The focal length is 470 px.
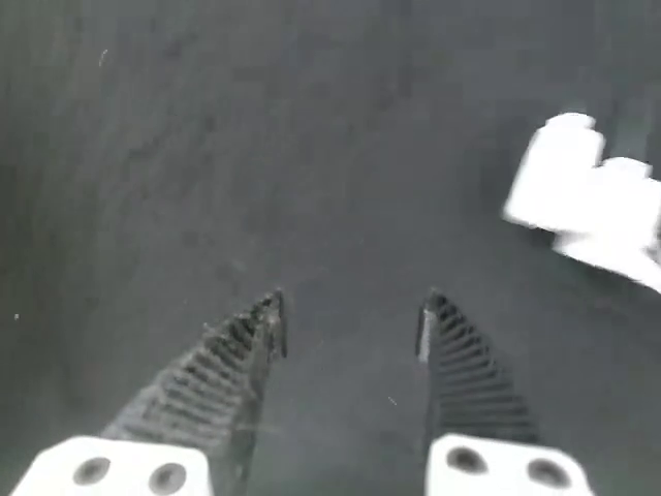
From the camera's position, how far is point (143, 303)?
259 millimetres

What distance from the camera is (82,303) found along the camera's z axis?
0.848 ft

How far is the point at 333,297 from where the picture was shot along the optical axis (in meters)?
0.260

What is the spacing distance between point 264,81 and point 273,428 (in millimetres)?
192

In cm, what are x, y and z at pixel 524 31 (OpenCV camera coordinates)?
(10.3, -10.8, 24.4)

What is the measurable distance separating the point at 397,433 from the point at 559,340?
10.6 cm

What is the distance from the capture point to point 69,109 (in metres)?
0.244

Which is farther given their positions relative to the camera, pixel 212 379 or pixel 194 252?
pixel 194 252

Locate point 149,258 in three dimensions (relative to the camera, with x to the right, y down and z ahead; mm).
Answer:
(-95, 10, 256)

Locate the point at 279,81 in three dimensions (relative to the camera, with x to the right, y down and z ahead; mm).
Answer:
(-24, -83, 245)

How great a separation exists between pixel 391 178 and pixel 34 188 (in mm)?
190

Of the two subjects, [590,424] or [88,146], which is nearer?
[88,146]

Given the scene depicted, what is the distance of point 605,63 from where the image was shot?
9.71 inches

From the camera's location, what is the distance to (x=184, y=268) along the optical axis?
257mm

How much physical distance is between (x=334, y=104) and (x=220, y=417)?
0.636 ft

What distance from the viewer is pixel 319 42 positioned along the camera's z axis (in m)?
0.243

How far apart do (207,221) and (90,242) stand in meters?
0.064

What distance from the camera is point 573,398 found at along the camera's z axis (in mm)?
271

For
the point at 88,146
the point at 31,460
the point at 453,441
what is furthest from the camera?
the point at 31,460

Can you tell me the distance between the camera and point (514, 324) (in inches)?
10.44

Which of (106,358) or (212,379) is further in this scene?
(106,358)

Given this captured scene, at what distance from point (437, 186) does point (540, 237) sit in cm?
6.5

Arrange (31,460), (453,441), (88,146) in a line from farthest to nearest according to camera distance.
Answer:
(31,460)
(88,146)
(453,441)
